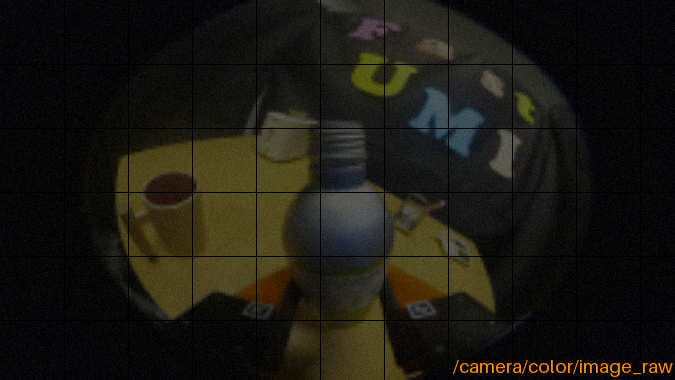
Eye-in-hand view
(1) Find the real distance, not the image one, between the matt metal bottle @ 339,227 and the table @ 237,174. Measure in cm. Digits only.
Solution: 46.8
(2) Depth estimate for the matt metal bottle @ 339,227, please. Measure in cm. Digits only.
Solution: 7.4
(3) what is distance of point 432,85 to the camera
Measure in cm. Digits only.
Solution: 58.3
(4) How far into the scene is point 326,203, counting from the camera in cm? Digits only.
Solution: 7.8
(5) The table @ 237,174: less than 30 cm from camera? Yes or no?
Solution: no
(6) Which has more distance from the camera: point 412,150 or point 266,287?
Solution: point 412,150
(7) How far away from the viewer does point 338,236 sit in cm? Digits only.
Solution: 7.3
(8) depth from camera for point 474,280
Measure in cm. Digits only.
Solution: 32.4
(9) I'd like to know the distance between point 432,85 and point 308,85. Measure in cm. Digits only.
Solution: 68.2
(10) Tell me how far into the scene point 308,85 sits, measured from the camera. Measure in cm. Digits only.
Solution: 78.8
